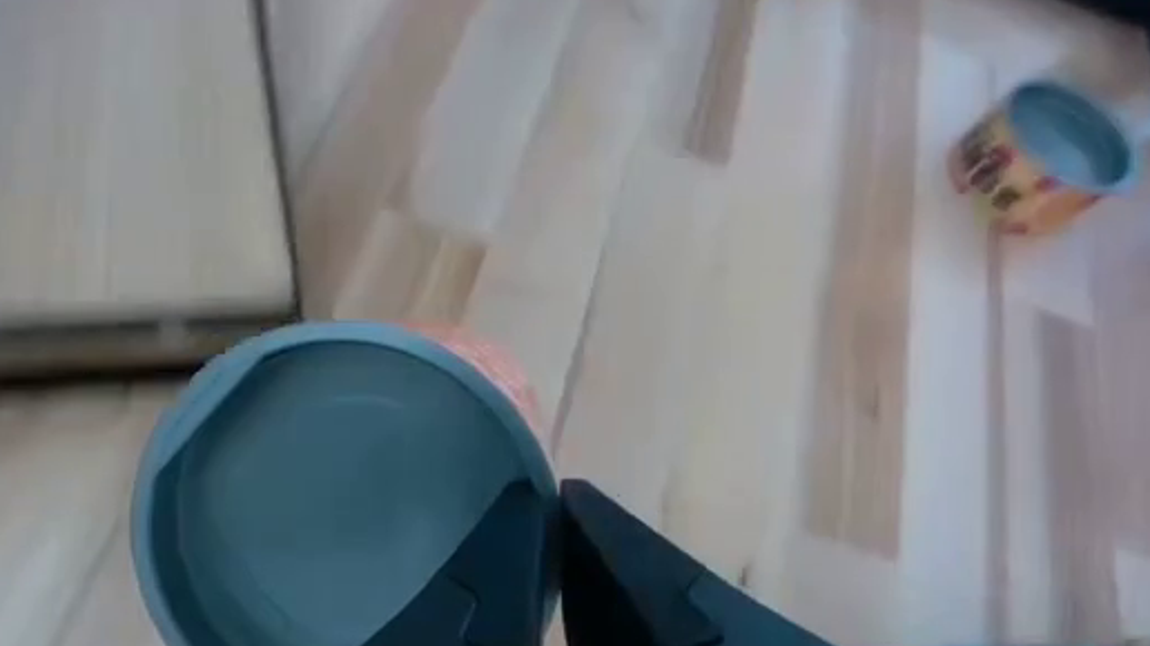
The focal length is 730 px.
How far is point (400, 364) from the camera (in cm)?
11.8
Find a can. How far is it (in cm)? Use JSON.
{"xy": [1041, 159], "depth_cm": 30.5}
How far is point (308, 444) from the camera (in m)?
0.120
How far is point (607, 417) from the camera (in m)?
0.263
